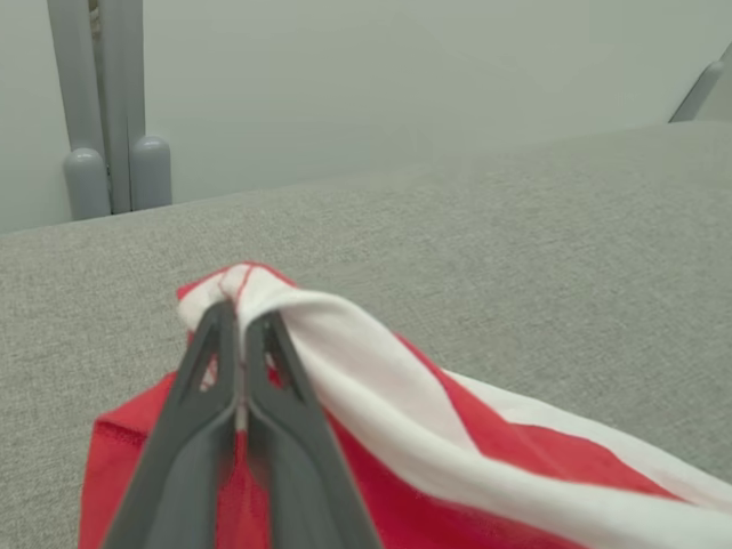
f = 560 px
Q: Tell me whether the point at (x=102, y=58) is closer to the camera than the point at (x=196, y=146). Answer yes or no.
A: Yes.
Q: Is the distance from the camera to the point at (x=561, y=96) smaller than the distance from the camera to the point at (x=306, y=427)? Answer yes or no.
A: No.
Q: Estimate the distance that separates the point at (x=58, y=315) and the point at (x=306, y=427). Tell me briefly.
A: Estimated: 6.9 inches.
